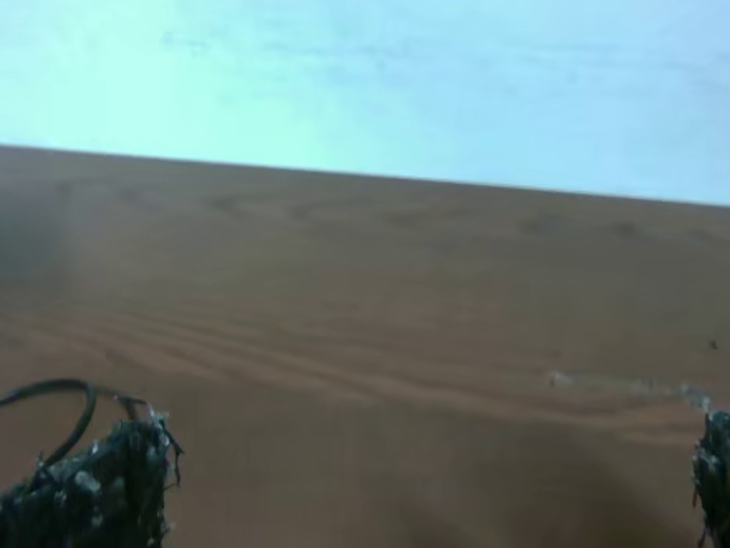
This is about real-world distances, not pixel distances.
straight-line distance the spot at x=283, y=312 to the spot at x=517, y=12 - 37 cm.
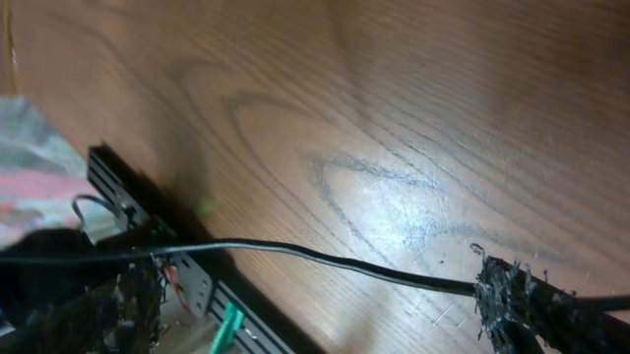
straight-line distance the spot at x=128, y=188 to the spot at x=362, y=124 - 34 cm.
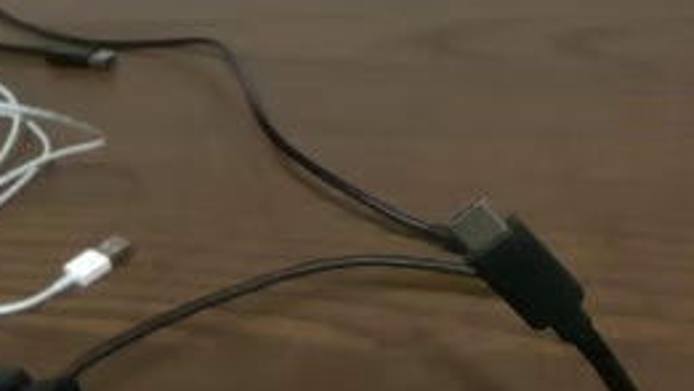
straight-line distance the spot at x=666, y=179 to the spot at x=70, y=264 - 27 cm.
